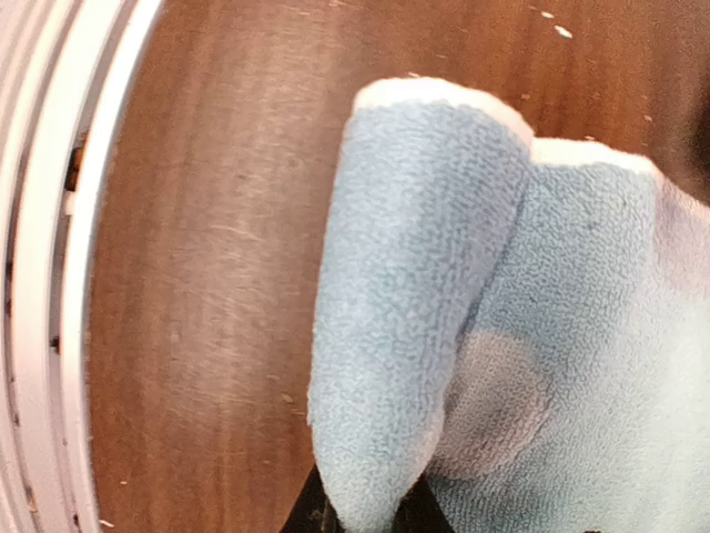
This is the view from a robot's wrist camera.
point (326, 56) range from camera - 9.1 cm
point (482, 333) camera range - 8.8 cm
nearer of point (59, 263) and point (373, 190) - point (373, 190)
